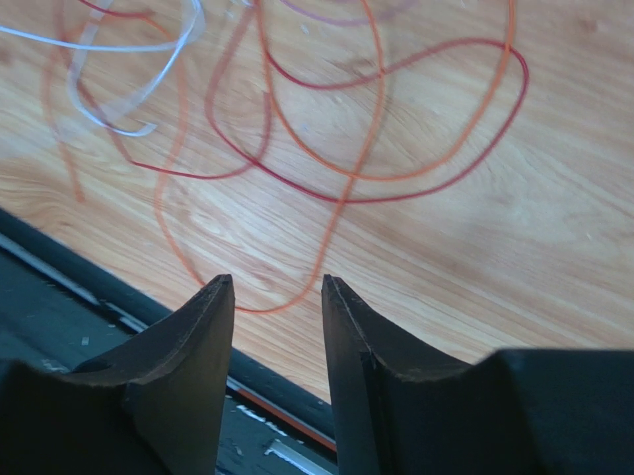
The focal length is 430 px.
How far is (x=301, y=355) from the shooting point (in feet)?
0.953

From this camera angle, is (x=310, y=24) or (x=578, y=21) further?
(x=310, y=24)

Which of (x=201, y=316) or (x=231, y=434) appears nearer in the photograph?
(x=201, y=316)

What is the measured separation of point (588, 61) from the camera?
22.0 centimetres

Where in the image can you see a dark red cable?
(522, 94)

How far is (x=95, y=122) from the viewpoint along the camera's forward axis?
11.30 inches

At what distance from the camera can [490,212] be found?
0.802 ft

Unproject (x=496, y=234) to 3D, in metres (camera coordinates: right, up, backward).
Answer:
(0.099, 0.002, -0.246)

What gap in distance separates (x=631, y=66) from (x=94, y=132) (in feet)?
1.045

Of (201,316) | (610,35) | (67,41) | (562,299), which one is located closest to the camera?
(201,316)

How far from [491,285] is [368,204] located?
0.083 meters

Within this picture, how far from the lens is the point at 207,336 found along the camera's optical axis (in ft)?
0.311

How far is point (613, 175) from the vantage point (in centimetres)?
22.8

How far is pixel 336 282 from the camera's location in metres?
0.136

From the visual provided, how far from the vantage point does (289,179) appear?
0.873 feet

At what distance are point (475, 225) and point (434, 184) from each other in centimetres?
3.2

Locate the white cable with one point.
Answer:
(109, 125)

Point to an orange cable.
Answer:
(158, 200)

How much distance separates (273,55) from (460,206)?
0.461 ft

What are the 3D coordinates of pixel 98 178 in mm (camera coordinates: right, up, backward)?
(-161, 43, -298)
